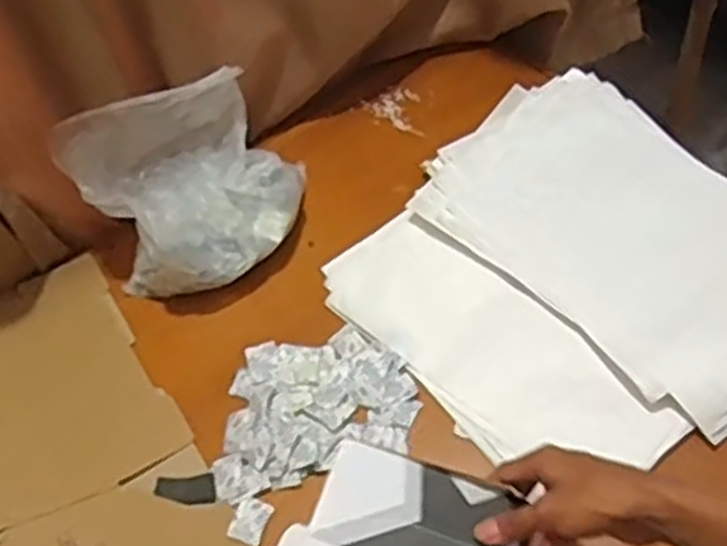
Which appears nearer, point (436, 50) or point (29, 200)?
point (29, 200)

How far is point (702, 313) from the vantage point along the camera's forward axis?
818mm

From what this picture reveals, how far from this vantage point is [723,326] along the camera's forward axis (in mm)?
802

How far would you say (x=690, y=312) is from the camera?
0.822 metres

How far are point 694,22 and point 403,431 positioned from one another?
0.835 metres

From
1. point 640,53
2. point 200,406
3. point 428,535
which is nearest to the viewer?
point 428,535

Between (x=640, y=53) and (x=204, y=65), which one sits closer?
(x=204, y=65)

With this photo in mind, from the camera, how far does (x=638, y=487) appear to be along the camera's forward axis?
0.548 m

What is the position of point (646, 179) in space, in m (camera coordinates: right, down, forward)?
(0.303, -0.100, 0.919)

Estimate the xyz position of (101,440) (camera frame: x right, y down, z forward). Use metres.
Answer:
(-0.242, 0.155, 0.834)

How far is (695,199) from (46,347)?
26.80 inches

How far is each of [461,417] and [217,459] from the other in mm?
229

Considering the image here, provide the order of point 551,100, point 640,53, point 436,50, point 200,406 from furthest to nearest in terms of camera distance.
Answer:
point 640,53, point 436,50, point 551,100, point 200,406

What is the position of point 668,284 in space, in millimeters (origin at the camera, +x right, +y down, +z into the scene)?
(301, 11, 848)

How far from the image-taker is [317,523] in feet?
2.069

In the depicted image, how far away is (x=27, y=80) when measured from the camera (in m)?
0.838

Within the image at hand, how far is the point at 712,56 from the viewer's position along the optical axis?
189.2cm

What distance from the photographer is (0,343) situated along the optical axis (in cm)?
90.0

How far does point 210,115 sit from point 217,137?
0.076 feet

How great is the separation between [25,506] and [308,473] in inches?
9.57

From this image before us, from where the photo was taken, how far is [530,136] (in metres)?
0.963

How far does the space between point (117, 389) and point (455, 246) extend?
1.192 feet

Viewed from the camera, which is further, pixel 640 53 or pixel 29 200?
pixel 640 53
